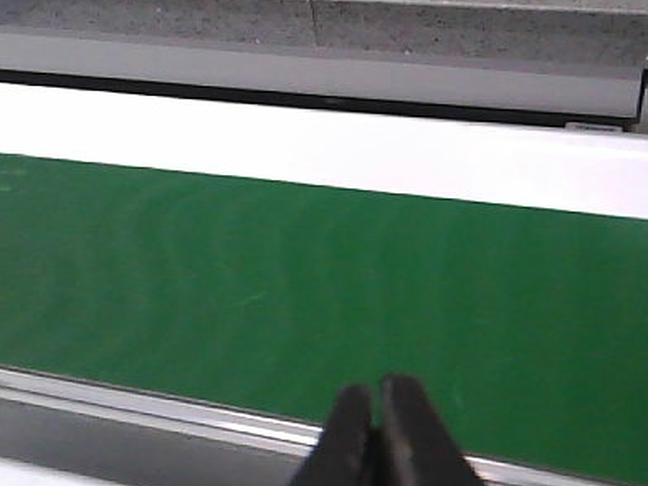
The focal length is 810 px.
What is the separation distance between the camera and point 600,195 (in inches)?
19.81

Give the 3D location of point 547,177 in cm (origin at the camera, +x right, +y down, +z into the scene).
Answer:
(14.7, -4.3, 52.5)

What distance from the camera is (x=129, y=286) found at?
0.389 metres

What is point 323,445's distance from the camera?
9.3 cm

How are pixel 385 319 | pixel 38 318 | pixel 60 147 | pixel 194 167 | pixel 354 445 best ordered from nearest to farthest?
pixel 354 445, pixel 385 319, pixel 38 318, pixel 194 167, pixel 60 147

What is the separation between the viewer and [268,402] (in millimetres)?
325

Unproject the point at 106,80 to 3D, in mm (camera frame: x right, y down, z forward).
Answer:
(-181, -136, 692)

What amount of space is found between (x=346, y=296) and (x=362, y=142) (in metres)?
0.241

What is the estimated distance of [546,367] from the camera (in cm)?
31.9

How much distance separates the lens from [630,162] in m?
0.527

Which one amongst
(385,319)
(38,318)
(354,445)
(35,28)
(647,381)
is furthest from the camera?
(35,28)

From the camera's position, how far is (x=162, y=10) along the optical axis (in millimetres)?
609

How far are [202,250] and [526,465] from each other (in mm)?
190

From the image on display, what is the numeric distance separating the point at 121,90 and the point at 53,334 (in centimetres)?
36.6

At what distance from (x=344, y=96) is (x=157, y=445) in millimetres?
340

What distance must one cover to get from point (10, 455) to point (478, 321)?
0.761 feet

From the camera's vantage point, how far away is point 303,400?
0.323 meters

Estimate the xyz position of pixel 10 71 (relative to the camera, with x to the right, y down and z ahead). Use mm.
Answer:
(-271, -149, 725)

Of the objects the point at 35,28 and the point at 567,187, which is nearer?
the point at 567,187

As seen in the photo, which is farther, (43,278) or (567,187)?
(567,187)

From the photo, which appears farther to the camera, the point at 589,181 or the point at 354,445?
the point at 589,181

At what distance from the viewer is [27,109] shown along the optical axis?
2.225ft

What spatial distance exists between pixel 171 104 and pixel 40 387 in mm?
345
